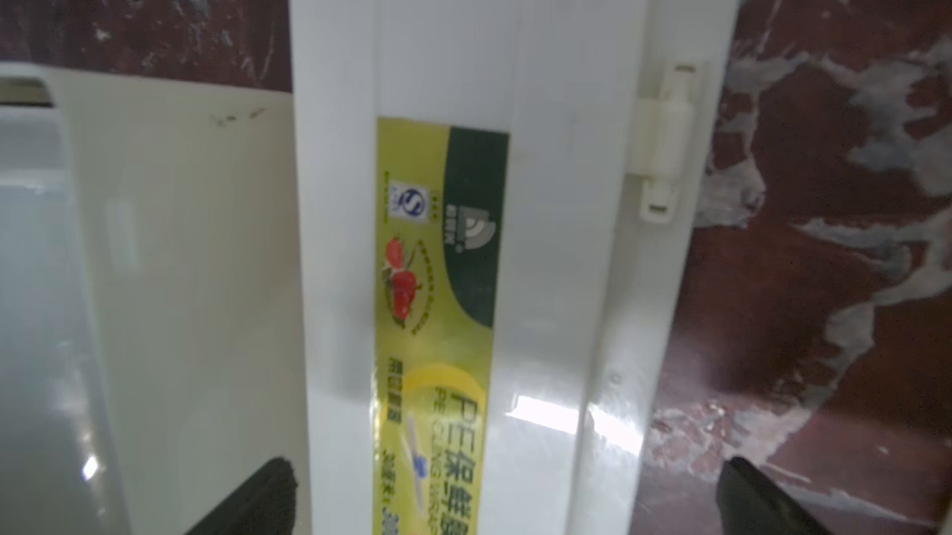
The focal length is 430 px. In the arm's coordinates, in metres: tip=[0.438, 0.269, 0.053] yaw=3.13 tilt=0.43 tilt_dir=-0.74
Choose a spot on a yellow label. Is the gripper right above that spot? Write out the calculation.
Yellow label: pixel (440, 164)
Where the gripper would land: (515, 462)
Gap right in the picture ~ -0.016 m
Gap up in the picture ~ 0.064 m
Picture right, in the arm's axes = (cos(yaw), sin(yaw)) = (cos(3.13), sin(3.13)) = (-1.000, 0.012)
Picture up, in the arm's axes = (-sin(yaw), cos(yaw)) = (-0.012, -1.000)
Move = gap right * picture right + gap up * picture up = -0.016 * (-1.000, 0.012) + 0.064 * (-0.012, -1.000) = (0.015, -0.064) m
Target = tip + move = (0.438, 0.269) + (0.015, -0.064) = (0.453, 0.205) m
Length of the move = sqrt(0.015**2 + (-0.064)**2) = 0.066 m
Lined up (within 0.02 m)? 0.066 >= 0.02, so no
